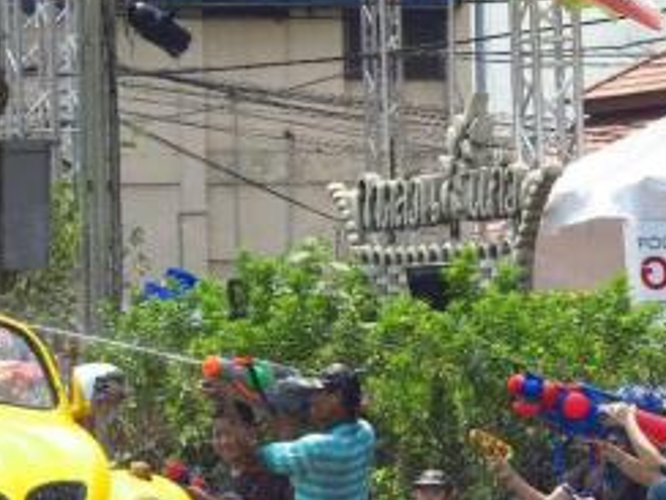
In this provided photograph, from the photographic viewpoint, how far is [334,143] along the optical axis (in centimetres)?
5716

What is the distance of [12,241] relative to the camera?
20111 mm

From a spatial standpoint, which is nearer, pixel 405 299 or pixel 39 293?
pixel 405 299

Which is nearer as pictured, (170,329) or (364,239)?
(170,329)

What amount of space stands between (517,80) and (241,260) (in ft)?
30.3

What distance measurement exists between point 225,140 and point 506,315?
130 feet

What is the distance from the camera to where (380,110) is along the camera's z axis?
4003cm

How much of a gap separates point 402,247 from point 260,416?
1413 centimetres

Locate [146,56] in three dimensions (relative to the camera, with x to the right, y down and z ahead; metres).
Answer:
(-3.45, -3.58, 57.47)

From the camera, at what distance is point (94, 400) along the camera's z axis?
12.0 m

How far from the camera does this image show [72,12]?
34.0 metres

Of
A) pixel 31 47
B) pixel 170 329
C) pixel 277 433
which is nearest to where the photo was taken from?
pixel 277 433

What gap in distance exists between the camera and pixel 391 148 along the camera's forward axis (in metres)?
36.7

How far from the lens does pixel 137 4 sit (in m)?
27.6

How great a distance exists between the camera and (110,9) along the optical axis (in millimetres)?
26905

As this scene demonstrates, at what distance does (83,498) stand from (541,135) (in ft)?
62.7

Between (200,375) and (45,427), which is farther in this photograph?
(200,375)

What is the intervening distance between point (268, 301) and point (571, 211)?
80.3 inches

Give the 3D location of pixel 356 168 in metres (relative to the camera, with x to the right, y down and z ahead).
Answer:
(0.43, -1.52, 57.38)

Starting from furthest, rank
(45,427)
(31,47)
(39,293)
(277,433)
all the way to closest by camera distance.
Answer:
(31,47) > (39,293) > (277,433) > (45,427)

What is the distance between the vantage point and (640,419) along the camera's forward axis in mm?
12824

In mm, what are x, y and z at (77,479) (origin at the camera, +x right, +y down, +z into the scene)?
(-888, 799, 10784)

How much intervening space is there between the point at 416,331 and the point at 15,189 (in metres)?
3.38
